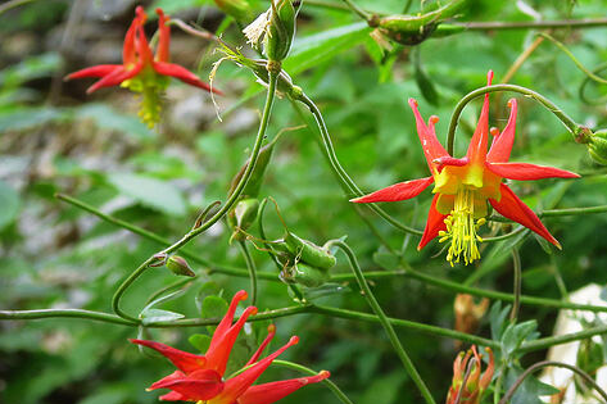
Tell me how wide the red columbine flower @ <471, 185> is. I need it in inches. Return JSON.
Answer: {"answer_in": 1.7}
